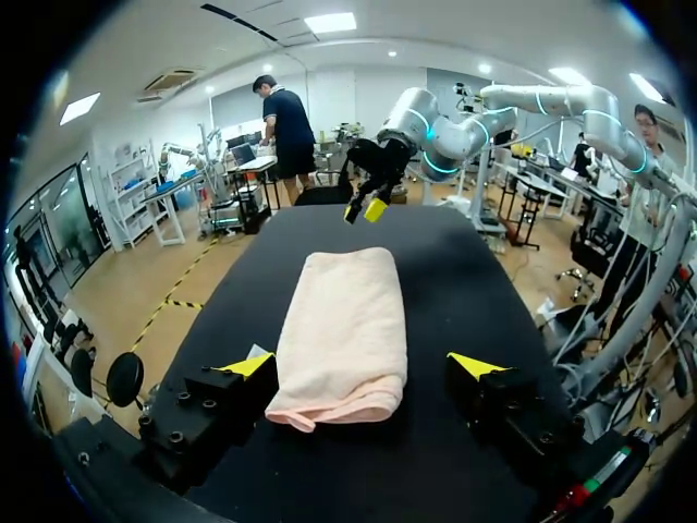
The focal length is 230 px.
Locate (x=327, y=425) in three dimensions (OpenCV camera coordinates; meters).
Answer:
(-0.038, 0.193, 0.239)

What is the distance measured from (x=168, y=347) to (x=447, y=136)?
1.777 m

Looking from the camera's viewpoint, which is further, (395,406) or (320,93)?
(320,93)

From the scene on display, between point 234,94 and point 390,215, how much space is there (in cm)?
493.3

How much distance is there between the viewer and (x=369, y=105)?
3.810 m

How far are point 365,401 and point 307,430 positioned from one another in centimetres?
7.6

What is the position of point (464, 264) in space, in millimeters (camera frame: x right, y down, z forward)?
(252, -15, 507)

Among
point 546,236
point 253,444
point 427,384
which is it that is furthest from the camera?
point 546,236

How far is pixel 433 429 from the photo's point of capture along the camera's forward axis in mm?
226

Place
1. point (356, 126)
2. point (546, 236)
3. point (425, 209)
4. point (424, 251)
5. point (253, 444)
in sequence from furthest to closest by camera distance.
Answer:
point (356, 126) → point (546, 236) → point (425, 209) → point (424, 251) → point (253, 444)

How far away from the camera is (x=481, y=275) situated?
18.60 inches

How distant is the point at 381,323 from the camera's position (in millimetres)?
332

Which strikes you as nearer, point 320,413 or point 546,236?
point 320,413

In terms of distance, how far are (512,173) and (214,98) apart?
5.413 metres

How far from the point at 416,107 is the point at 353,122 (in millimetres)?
4420

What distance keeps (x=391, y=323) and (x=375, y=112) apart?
4878 mm

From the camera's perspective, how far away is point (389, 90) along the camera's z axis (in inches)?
143.50

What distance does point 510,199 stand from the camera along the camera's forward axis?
9.654ft

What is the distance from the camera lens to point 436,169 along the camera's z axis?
0.516 metres

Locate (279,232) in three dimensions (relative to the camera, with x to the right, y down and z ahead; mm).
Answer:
(-235, -113, 657)

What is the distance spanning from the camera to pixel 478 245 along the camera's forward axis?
0.575 m

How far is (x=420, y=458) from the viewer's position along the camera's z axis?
0.645 feet

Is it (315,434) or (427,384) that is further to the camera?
(427,384)
